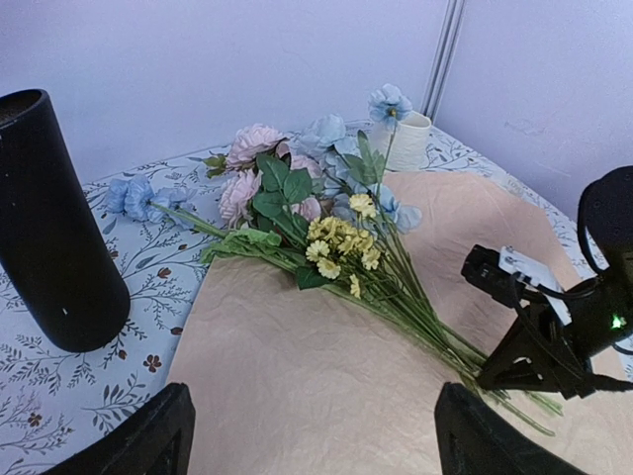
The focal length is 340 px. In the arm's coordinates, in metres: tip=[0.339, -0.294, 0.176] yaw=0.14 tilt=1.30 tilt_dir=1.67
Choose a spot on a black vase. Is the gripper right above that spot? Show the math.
Black vase: pixel (57, 264)
Where the gripper would land: below the picture
Offset right in the picture ≈ -0.172 m
Offset up in the picture ≈ 0.091 m
Picture right, in the arm's axes = (cos(yaw), sin(yaw)) = (cos(0.14), sin(0.14)) = (0.990, 0.140)
Picture up, in the arm's axes = (-sin(yaw), cos(yaw)) = (-0.140, 0.990)
Move = offset right · picture right + offset up · picture up = -0.172 · (0.990, 0.140) + 0.091 · (-0.140, 0.990) = (-0.183, 0.066) m
Goal = tip + move = (0.339, -0.294) + (-0.183, 0.066) = (0.156, -0.228) m
Distance to move = √((-0.183)² + 0.066²) = 0.195 m
Lined up (within 0.02 m)? 0.195 ≥ 0.02, so no
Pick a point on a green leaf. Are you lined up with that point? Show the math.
Green leaf: pixel (275, 170)
Where the gripper would land: below the picture
Offset right in the picture ≈ -0.030 m
Offset up in the picture ≈ 0.275 m
Picture right, in the arm's axes = (cos(yaw), sin(yaw)) = (cos(0.14), sin(0.14)) = (0.990, 0.140)
Picture up, in the arm's axes = (-sin(yaw), cos(yaw)) = (-0.140, 0.990)
Move = offset right · picture right + offset up · picture up = -0.030 · (0.990, 0.140) + 0.275 · (-0.140, 0.990) = (-0.068, 0.268) m
Goal = tip + move = (0.339, -0.294) + (-0.068, 0.268) = (0.271, -0.026) m
Distance to move = √((-0.068)² + 0.268²) = 0.276 m
Lined up (within 0.02 m)? 0.276 ≥ 0.02, so no
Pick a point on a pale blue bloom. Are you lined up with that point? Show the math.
Pale blue bloom: pixel (390, 106)
Where the gripper would land: below the picture
Offset right in the picture ≈ 0.109 m
Offset up in the picture ≈ 0.398 m
Picture right, in the arm's axes = (cos(yaw), sin(yaw)) = (cos(0.14), sin(0.14)) = (0.990, 0.140)
Picture up, in the arm's axes = (-sin(yaw), cos(yaw)) = (-0.140, 0.990)
Move = offset right · picture right + offset up · picture up = 0.109 · (0.990, 0.140) + 0.398 · (-0.140, 0.990) = (0.052, 0.409) m
Goal = tip + move = (0.339, -0.294) + (0.052, 0.409) = (0.391, 0.115) m
Distance to move = √(0.052² + 0.409²) = 0.412 m
Lined up (within 0.02 m)? 0.412 ≥ 0.02, so no
